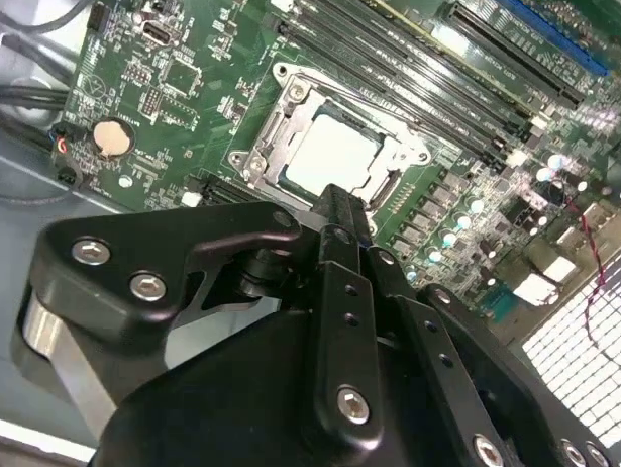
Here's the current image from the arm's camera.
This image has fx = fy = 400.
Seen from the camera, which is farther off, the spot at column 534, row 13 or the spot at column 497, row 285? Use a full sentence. Of the spot at column 534, row 13 and the spot at column 497, row 285, the one with the larger depth is the spot at column 497, row 285.
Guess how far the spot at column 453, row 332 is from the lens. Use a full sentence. The camera's distance to the spot at column 453, row 332 comes out to 107mm.
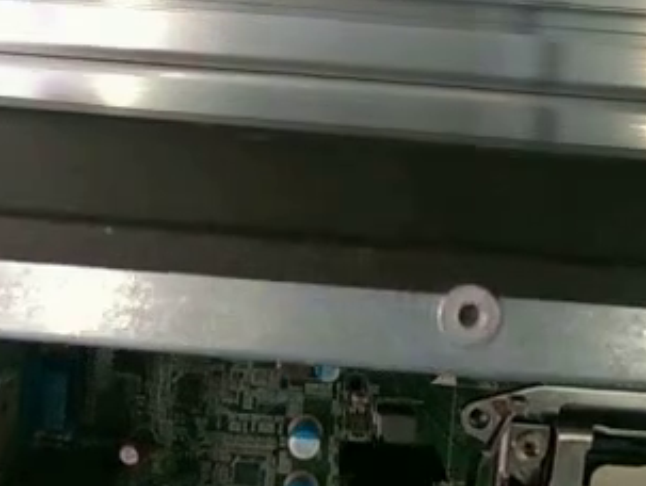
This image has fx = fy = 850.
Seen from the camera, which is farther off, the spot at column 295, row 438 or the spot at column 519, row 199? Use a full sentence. Of the spot at column 295, row 438 and the spot at column 519, row 199, the one with the larger depth is the spot at column 295, row 438.
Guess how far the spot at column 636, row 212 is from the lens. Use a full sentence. The camera's distance to the spot at column 636, row 212 comes out to 92mm.
